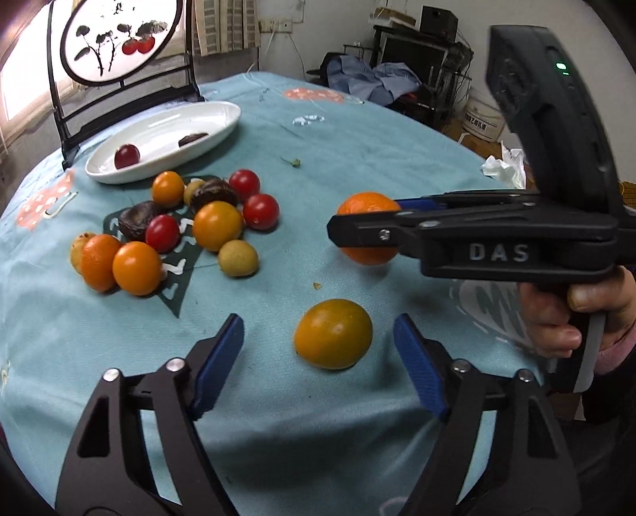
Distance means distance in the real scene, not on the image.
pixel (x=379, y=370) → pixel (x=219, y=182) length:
173 mm
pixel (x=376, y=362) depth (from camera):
128 mm
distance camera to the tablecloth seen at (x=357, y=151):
287 mm
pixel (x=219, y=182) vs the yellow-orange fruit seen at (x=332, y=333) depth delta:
65 mm
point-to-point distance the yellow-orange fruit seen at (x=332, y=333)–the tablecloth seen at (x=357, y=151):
246 mm
